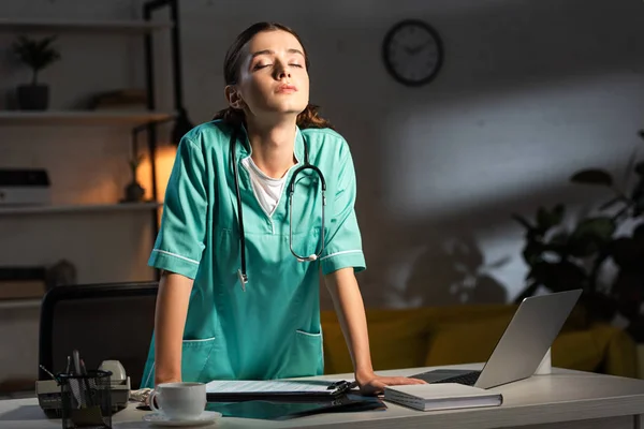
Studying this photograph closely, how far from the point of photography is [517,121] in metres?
5.02

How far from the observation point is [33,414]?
1.60m

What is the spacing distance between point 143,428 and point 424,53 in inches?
142

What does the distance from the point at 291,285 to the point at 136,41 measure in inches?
109

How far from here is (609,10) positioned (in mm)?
5195

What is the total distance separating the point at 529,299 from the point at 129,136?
299cm

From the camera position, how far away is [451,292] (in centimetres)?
489

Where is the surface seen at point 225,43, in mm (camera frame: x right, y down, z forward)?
(-427, -762, 4508)

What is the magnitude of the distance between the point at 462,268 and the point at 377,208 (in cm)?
54

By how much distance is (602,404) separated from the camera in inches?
62.6

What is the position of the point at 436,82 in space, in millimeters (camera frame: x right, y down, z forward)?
(547, -634, 4844)

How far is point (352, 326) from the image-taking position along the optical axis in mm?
1840

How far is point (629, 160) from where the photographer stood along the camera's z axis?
528 cm

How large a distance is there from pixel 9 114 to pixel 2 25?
42 centimetres

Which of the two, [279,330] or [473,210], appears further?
[473,210]

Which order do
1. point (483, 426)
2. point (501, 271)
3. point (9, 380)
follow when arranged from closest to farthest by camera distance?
point (483, 426), point (9, 380), point (501, 271)

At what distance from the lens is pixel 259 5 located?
4555 millimetres

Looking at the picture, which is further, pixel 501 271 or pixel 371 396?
pixel 501 271

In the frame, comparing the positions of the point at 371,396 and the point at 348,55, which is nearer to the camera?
the point at 371,396

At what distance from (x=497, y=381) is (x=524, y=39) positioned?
3.54 m

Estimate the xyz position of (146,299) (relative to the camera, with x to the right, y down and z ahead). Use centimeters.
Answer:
(-41, 20, 236)

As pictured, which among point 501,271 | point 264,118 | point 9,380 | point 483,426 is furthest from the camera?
point 501,271

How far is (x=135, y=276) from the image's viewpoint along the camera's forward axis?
4387mm
